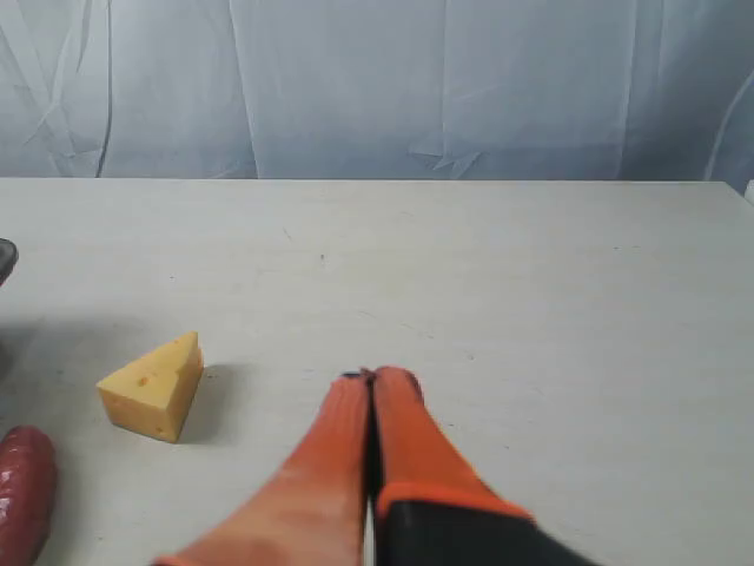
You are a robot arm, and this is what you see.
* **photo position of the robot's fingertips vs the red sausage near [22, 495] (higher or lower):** higher
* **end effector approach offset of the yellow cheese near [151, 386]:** 203 mm
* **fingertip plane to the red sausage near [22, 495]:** 135 mm
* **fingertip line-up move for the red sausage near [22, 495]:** left by 176 mm, then down by 143 mm
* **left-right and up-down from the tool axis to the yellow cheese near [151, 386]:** left by 132 mm, then down by 123 mm
